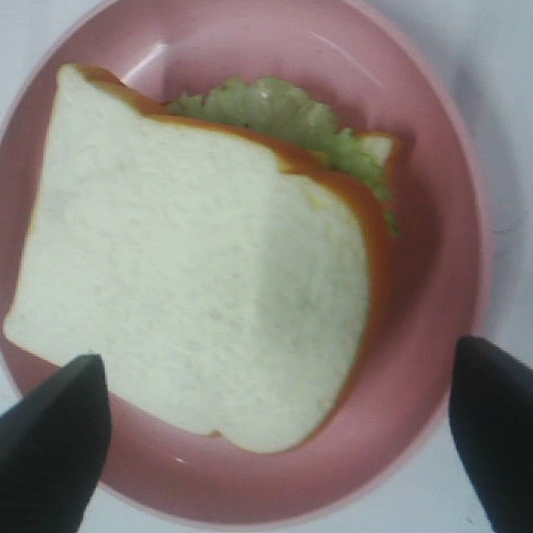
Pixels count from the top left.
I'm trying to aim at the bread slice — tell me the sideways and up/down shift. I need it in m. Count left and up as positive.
+0.022, +0.005
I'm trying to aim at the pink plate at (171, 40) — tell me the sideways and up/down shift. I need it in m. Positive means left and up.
+0.036, +0.065
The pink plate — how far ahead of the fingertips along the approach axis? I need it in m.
0.139
